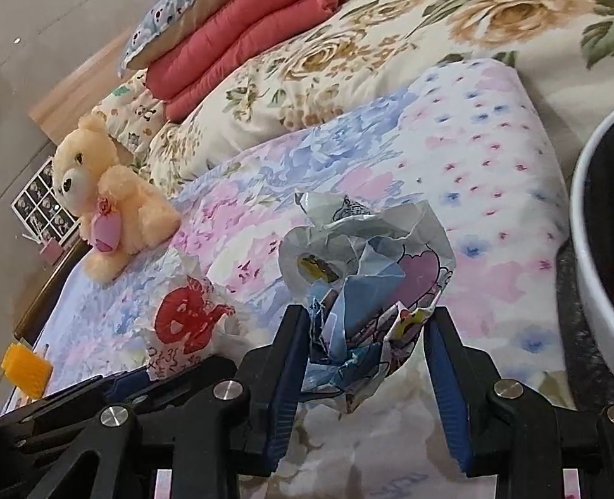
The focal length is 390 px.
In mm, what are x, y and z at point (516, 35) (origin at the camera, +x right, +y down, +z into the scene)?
(215, -224, 321)

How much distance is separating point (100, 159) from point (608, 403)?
57.2 cm

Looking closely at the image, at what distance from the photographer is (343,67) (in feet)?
1.754

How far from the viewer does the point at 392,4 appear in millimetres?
594

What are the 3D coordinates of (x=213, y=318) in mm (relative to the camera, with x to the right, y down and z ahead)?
(-41, 31, 167)

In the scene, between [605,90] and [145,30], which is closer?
[605,90]

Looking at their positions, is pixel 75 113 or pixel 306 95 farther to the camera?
pixel 75 113

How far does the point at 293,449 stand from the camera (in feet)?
0.602

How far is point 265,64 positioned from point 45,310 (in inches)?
33.63

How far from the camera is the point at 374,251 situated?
116mm

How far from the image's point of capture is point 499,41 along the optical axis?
0.336 m

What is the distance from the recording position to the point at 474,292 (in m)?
0.181

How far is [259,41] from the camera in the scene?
0.844 meters

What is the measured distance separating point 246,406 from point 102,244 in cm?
50.4

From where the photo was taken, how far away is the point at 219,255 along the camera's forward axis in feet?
1.246

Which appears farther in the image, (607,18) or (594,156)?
(607,18)

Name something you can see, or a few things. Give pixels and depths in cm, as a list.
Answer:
- crumpled blue-and-white cartoon wrapper (368, 268): 11.5 cm

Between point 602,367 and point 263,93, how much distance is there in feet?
2.216
